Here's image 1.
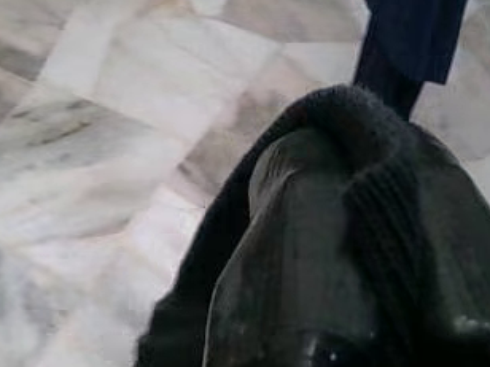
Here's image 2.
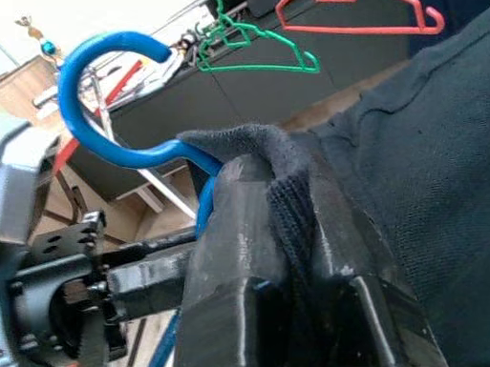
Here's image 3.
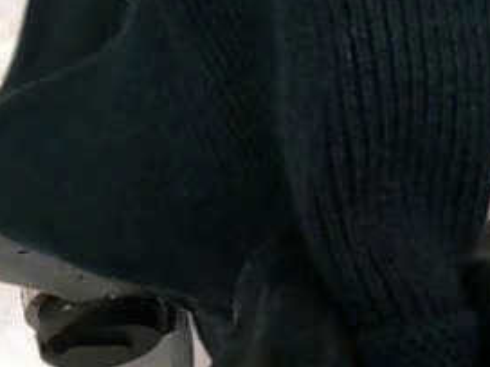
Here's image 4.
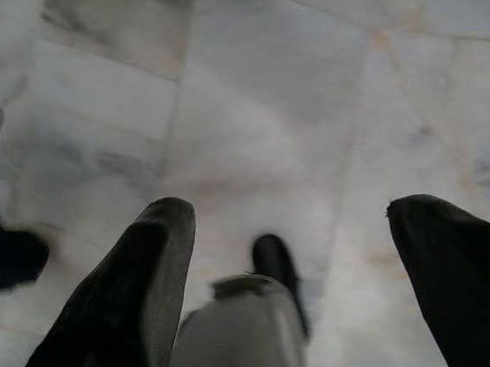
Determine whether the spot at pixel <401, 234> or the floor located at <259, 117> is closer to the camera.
The spot at pixel <401, 234>

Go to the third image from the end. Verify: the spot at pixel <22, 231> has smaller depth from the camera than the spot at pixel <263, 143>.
Nope

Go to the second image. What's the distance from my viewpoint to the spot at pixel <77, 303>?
Approximately 15.8cm

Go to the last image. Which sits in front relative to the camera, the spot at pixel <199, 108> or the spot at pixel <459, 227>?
The spot at pixel <459, 227>

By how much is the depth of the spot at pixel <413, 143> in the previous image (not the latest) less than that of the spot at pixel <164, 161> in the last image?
58.2cm

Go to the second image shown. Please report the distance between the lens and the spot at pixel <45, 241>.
Approximately 16.8cm

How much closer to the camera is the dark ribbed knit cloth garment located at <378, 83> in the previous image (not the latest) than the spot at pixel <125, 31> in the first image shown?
115.3cm

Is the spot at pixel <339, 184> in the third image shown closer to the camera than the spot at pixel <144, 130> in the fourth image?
Yep

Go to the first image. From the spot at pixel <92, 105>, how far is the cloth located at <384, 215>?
Approximately 107.3cm

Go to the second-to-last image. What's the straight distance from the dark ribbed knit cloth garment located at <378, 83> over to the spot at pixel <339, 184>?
Approximately 1.0cm

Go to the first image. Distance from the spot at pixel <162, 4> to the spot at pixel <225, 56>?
Approximately 19.9cm

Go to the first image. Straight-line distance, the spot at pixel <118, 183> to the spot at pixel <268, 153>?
Approximately 93.3cm

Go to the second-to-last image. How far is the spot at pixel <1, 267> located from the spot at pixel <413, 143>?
Approximately 34.0cm

